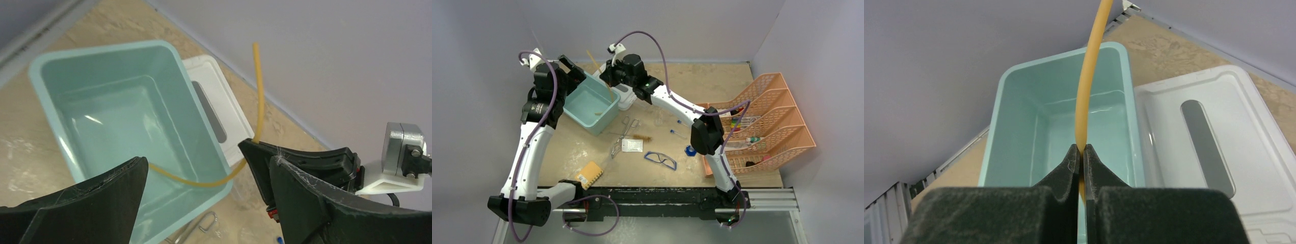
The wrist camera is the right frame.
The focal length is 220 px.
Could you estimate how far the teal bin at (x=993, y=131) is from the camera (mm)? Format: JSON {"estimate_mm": 324}
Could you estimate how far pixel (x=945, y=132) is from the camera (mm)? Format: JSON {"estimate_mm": 520}
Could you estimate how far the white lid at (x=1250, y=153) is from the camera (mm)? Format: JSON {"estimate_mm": 323}
